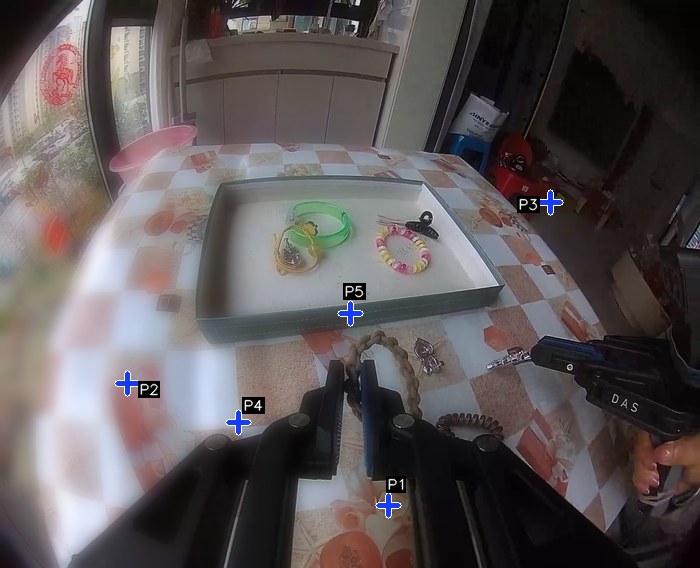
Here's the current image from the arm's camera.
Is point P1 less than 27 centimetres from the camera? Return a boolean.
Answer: true
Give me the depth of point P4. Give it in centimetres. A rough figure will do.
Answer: ~17 centimetres
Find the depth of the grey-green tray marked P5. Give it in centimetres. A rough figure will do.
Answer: ~21 centimetres
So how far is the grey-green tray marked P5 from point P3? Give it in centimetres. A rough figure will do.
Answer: ~300 centimetres
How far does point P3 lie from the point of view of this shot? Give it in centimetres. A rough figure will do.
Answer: ~213 centimetres
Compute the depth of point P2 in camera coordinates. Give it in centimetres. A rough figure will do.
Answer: ~15 centimetres
